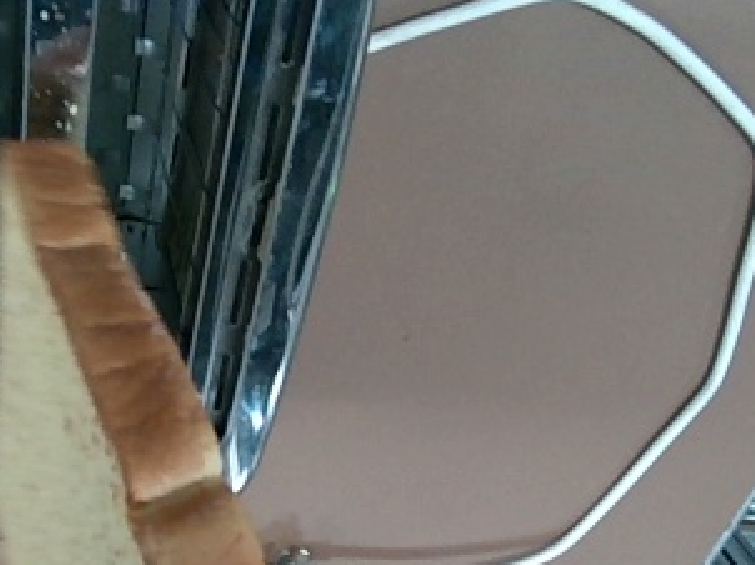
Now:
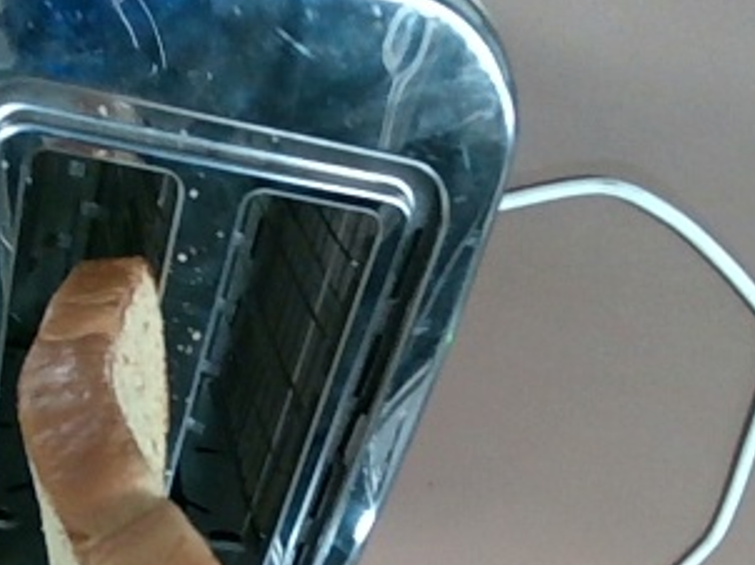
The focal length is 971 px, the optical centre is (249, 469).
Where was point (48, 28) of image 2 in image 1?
out of view
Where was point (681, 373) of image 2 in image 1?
[663, 202]
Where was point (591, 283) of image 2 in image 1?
[557, 105]
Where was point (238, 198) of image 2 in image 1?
out of view
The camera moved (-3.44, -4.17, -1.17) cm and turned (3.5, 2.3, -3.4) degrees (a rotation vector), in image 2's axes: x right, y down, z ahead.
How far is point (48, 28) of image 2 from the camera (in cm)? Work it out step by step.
Match in image 1: out of view, so can't triangulate
Depth ≈ 20.4 cm
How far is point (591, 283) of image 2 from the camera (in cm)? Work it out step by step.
Match in image 1: (557, 105)
Lens distortion: small
Corrected for the turn = (557, 105) rotated by (-3.5, -2.3, 3.4) degrees = (528, 192)
Parallax in y = 192 − 283 = -91 px
Pixels from centre = 192 − 469 = -277 px
Depth = (focal length × move down − pixels from centre × move ahead) ÷ parallax = (971 × (-4.17) − (-277) × (-1.17)) ÷ (-91) = (-4049.07 − 324.09) ÷ (-91) = -4373.16 ÷ (-91) = 48.1 cm
